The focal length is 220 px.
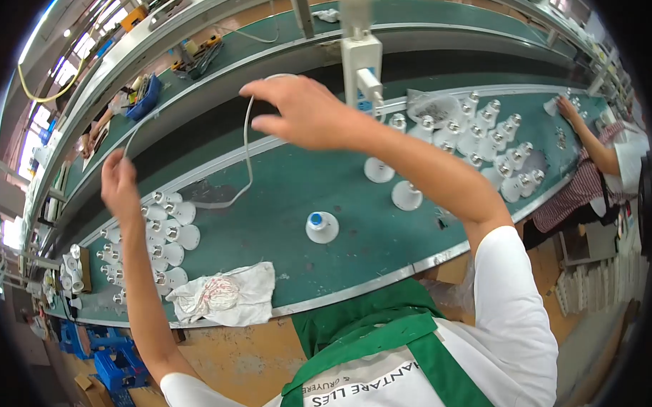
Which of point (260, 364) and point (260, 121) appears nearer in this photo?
point (260, 121)

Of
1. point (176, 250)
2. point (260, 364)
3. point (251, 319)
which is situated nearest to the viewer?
point (251, 319)

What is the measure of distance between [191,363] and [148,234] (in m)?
1.352

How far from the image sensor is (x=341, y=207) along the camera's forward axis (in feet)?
1.530

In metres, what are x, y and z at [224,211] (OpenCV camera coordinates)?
(-0.249, 0.019, 0.497)

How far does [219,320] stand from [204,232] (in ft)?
0.723

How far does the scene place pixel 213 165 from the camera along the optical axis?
53.5 cm

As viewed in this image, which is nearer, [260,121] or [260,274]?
[260,121]

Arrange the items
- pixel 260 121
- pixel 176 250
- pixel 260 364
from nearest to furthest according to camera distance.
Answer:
pixel 260 121, pixel 176 250, pixel 260 364

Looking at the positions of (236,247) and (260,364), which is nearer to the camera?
(236,247)

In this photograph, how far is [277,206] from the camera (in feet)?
1.593

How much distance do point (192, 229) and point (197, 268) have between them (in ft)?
0.337

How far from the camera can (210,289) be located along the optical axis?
0.409 meters

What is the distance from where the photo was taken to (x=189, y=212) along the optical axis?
49.6 centimetres

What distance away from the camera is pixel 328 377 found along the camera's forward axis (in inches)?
8.15

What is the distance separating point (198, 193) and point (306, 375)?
0.512m

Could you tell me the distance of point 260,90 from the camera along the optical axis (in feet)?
0.654

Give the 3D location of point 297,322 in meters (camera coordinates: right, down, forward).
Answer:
(-0.078, 0.330, 0.540)

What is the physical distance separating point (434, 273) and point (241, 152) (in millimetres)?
922

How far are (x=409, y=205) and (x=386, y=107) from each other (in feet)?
0.888

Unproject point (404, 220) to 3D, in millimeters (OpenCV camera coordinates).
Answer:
(164, 36, 436)

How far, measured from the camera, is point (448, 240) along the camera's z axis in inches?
16.50

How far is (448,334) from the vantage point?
184mm
